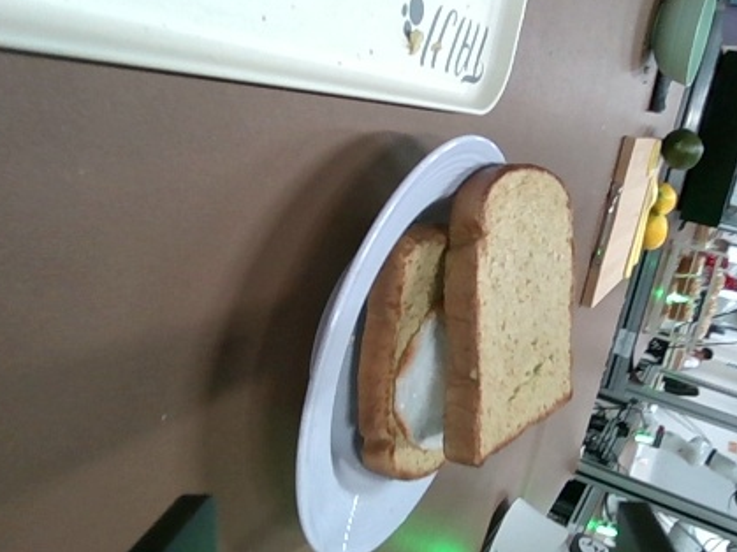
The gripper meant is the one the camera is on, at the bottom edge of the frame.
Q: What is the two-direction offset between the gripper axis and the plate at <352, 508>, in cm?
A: Left by 4.3 cm, down by 6.3 cm
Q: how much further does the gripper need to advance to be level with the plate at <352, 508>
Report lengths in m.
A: Around 0.161 m
